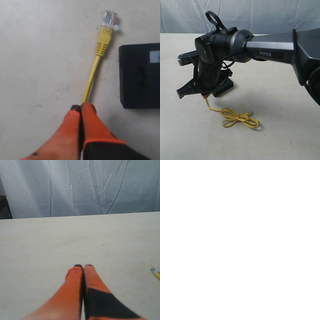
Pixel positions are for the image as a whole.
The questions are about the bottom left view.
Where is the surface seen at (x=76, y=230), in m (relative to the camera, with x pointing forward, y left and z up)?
(0.599, 0.013, 0.036)

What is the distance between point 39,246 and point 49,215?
36.0 centimetres

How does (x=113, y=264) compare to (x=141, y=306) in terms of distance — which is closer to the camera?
(x=141, y=306)

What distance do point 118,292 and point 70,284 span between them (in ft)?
0.960

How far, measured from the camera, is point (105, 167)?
2.440 feet

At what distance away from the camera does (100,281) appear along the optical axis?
9.4cm

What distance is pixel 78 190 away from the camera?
2.612 feet

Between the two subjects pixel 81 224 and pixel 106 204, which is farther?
pixel 106 204

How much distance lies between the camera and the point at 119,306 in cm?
7.1

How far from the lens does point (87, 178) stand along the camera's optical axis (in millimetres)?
766

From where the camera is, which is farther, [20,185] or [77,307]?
[20,185]

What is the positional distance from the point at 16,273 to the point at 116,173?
61.6 centimetres

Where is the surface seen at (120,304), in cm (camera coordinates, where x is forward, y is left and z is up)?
(7.3, -1.8, -2.8)

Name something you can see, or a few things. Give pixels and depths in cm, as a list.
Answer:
- backdrop (76, 186): 78.5 cm

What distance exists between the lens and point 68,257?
46.3cm

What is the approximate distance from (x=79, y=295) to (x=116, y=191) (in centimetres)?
79.0

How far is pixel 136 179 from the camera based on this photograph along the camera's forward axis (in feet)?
2.524

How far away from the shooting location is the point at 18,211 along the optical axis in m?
0.815
